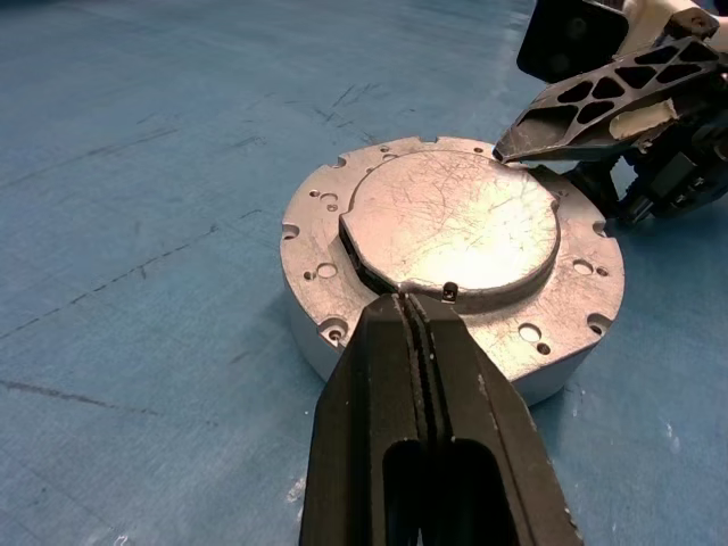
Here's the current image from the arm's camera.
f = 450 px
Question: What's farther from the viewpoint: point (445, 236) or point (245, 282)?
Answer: point (245, 282)

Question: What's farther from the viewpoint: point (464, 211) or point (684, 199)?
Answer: point (684, 199)

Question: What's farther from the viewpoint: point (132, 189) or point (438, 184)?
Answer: point (132, 189)

